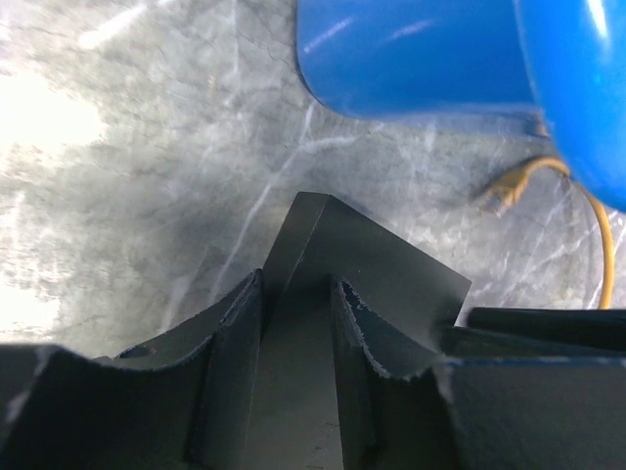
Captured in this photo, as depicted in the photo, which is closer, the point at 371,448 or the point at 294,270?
the point at 371,448

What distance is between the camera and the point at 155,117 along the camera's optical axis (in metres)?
0.134

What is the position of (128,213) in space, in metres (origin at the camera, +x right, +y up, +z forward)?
(-0.065, 0.008, 0.135)

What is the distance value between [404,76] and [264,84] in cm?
6.6

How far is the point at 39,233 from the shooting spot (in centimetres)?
12.2

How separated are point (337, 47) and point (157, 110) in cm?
6.6

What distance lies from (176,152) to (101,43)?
4.1cm

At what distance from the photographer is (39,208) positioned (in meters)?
0.121

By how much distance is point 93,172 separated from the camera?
0.418 feet

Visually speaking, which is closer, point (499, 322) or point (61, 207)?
point (61, 207)

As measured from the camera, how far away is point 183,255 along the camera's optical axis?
146mm

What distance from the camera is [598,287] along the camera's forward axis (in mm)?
318

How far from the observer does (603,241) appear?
30.4 centimetres

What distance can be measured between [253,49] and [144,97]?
0.046m

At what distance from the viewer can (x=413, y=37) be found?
93 mm

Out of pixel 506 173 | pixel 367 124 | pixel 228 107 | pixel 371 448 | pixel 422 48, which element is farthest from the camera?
pixel 506 173

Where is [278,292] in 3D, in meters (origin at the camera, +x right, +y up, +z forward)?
(-0.012, -0.020, 0.141)

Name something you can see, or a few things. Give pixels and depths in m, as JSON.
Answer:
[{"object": "blue bin", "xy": [411, 59], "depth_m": 0.099}, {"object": "orange plug", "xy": [499, 193], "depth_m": 0.228}]
